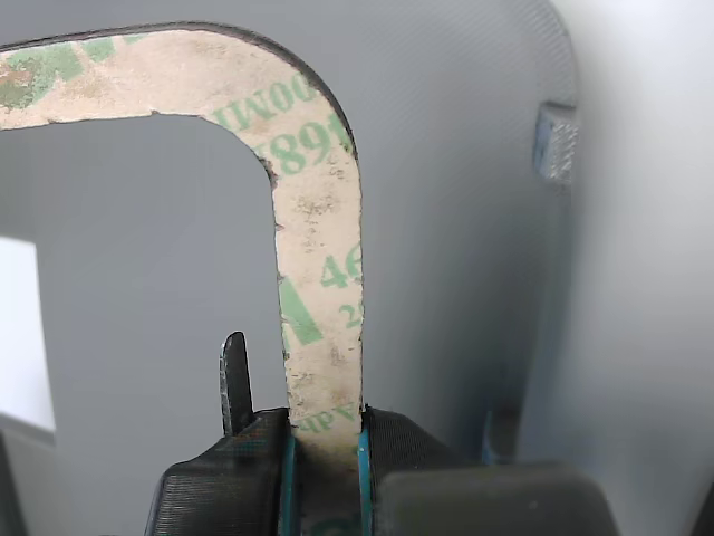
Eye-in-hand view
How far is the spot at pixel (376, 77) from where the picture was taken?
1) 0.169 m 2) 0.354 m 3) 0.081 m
1
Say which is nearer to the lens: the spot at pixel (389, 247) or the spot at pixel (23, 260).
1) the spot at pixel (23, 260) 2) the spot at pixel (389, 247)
2
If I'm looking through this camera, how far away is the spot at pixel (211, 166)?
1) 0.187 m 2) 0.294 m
1
